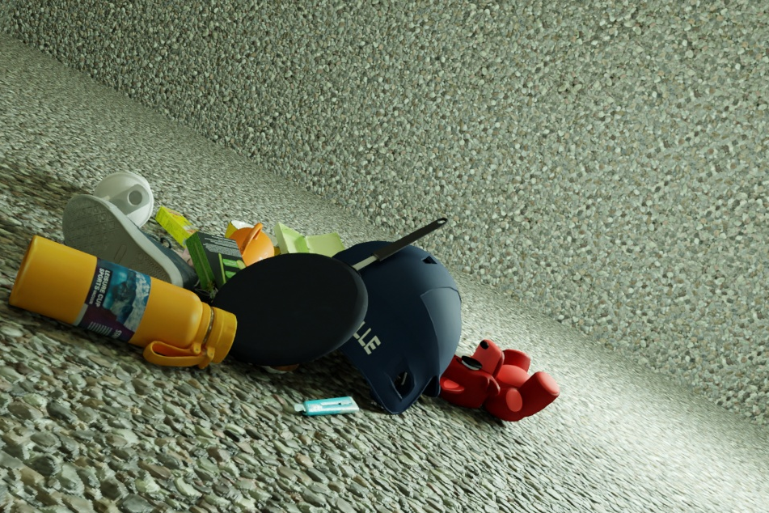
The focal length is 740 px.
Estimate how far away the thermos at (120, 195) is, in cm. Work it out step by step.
Edge pixels: (103, 178), (152, 212)
Actual size across the view ≈ 10.1 cm
Size in pixels = √((152 − 103)² + (212 − 178)²) = 60 px
Distance from the camera = focal length × actual size ÷ size in pixels = 740 × 10.1 ÷ 60 = 124.6 cm
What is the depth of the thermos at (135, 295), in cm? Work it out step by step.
Edge pixels: (17, 270), (230, 349)
Actual size across the view ≈ 24.2 cm
Size in pixels = √((230 − 17)² + (349 − 270)²) = 227 px
Distance from the camera = focal length × actual size ÷ size in pixels = 740 × 24.2 ÷ 227 = 78.9 cm
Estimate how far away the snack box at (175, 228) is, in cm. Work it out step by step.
Edge pixels: (158, 208), (189, 236)
Actual size across the view ≈ 7.5 cm
Size in pixels = √((189 − 158)² + (236 − 208)²) = 42 px
Distance from the camera = focal length × actual size ÷ size in pixels = 740 × 7.5 ÷ 42 = 132.1 cm
